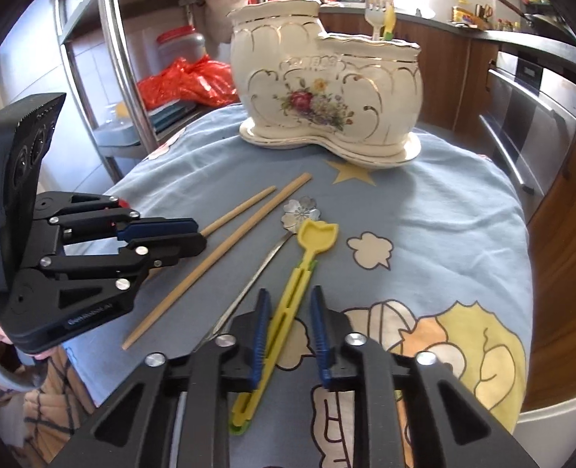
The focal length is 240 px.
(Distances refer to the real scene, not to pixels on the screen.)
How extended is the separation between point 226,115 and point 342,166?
190 millimetres

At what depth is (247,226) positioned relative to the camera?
6.41 inches

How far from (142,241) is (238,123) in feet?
0.687

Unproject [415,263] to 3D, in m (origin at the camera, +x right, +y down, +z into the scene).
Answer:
(0.082, 0.018, 0.134)

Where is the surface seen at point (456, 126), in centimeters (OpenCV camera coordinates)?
(102.2, -66.2, 104.6)

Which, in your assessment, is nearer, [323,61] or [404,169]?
[323,61]

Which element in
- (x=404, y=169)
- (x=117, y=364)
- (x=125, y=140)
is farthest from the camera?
(x=125, y=140)

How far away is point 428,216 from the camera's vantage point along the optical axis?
0.157 meters

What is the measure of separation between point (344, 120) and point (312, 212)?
7.6 centimetres

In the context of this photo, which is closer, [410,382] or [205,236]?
[410,382]

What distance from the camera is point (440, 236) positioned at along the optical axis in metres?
0.145

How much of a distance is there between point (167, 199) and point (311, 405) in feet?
0.642

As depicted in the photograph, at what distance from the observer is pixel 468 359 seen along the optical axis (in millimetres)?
88

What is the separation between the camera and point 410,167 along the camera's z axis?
19.9cm

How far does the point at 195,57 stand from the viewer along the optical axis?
58.8 cm

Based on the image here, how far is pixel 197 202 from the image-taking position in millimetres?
190

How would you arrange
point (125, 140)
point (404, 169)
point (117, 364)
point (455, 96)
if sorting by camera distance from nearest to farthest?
point (117, 364) < point (404, 169) < point (125, 140) < point (455, 96)

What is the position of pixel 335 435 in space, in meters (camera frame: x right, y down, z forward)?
(0.022, 0.094, 0.078)

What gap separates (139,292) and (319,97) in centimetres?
19.5

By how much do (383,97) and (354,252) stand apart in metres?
0.109

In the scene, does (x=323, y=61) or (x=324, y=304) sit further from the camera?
(x=323, y=61)

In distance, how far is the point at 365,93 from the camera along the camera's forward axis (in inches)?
5.29

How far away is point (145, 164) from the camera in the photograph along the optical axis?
0.827 feet
